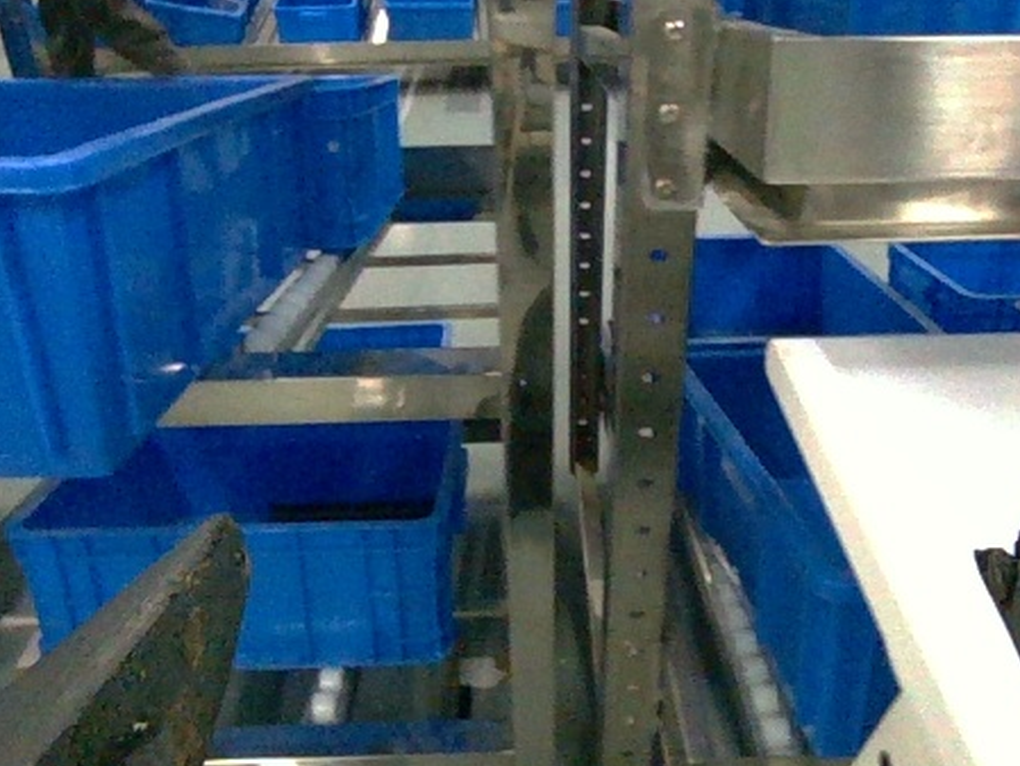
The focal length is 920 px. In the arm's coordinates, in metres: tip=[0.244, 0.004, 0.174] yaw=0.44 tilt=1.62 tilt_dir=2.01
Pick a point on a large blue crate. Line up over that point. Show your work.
Large blue crate: pixel (12, 262)
Spot straight below the gripper: below the picture
Error right in the picture ≈ -0.266 m
Error up in the picture ≈ 0.327 m
Picture right, in the arm's axes = (cos(yaw), sin(yaw)) = (cos(0.44), sin(0.44)) = (0.905, 0.426)
Picture up, in the arm's axes = (-sin(yaw), cos(yaw)) = (-0.426, 0.905)
Move = error right * picture right + error up * picture up = -0.266 * (0.905, 0.426) + 0.327 * (-0.426, 0.905) = (-0.380, 0.183) m
Goal = tip + move = (0.244, 0.004) + (-0.380, 0.183) = (-0.136, 0.187) m
Distance to move = sqrt((-0.380)^2 + 0.183^2) = 0.422 m
Lined up already (within 0.02 m)? 0.422 >= 0.02, so no
